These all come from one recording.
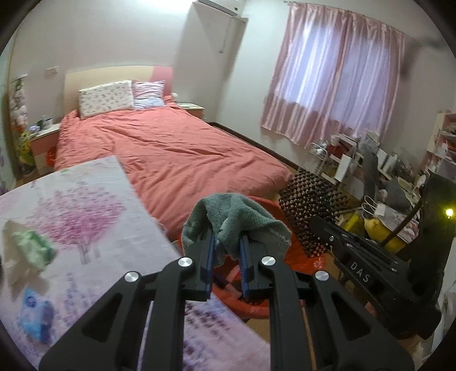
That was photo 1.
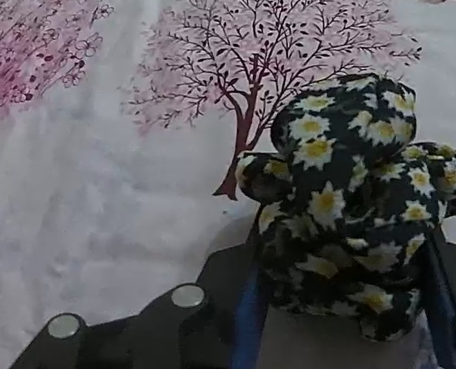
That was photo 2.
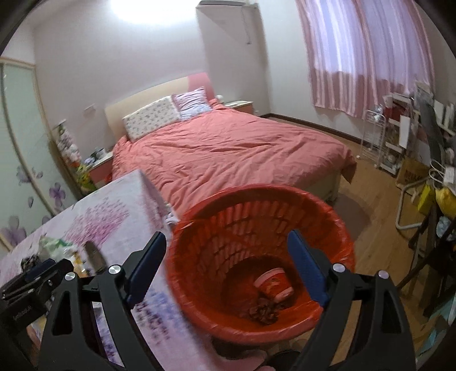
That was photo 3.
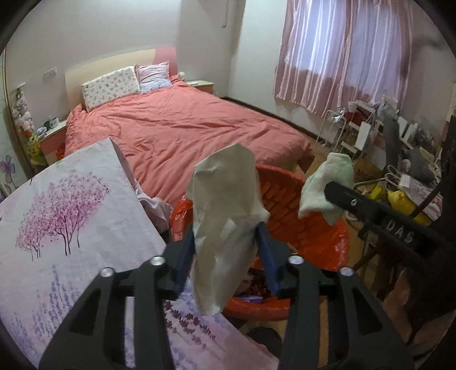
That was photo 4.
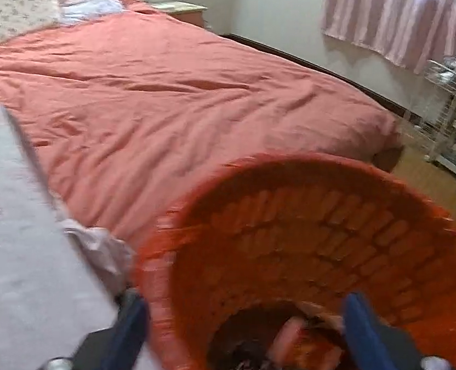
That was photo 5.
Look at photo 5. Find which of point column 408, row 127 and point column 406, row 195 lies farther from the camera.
Point column 408, row 127.
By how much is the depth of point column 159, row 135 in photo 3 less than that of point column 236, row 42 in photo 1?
61.4 centimetres.
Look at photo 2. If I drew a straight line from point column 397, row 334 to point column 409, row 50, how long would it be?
Roughly 11.7 centimetres.
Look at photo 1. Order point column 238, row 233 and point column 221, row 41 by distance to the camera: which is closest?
Point column 238, row 233.
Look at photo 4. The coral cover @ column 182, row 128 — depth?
Roughly 98.0 centimetres.
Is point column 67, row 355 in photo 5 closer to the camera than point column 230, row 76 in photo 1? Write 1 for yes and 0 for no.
1
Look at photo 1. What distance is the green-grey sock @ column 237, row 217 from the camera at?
Roughly 10.5 centimetres.
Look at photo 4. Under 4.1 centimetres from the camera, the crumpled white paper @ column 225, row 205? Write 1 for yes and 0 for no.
0
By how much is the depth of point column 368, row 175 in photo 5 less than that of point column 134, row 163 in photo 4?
37.8 centimetres.
